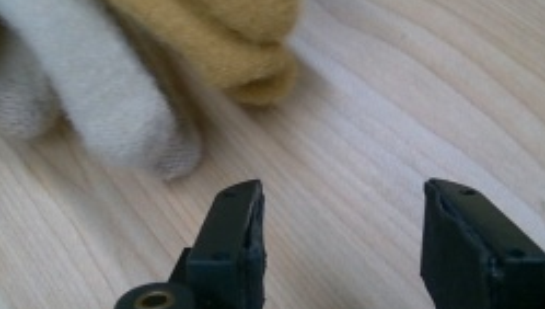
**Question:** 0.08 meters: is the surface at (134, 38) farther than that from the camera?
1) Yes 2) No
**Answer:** 1)

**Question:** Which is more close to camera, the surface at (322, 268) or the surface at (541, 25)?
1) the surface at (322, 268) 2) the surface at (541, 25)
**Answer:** 1)

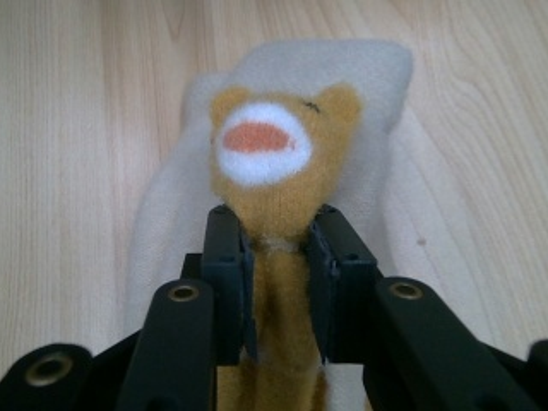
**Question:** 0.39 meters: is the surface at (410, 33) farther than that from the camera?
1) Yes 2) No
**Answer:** 2)

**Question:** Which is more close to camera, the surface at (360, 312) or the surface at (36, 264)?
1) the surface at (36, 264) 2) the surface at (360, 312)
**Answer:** 2)

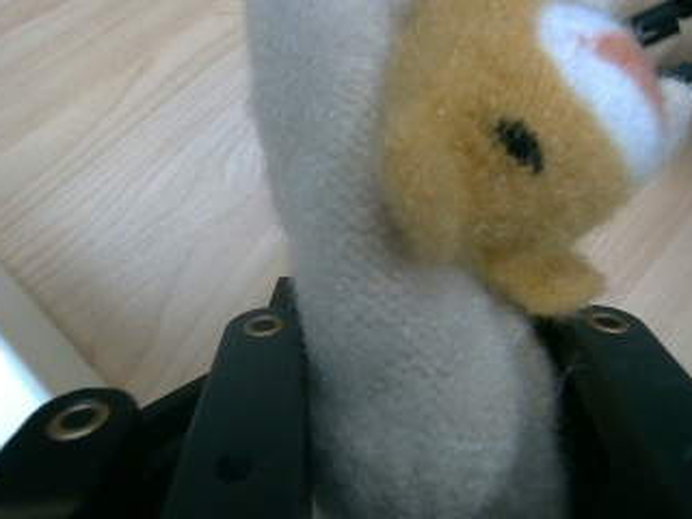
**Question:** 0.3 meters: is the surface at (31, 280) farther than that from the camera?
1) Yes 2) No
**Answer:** 2)

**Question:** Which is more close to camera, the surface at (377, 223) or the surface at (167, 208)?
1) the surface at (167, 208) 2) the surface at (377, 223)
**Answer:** 2)

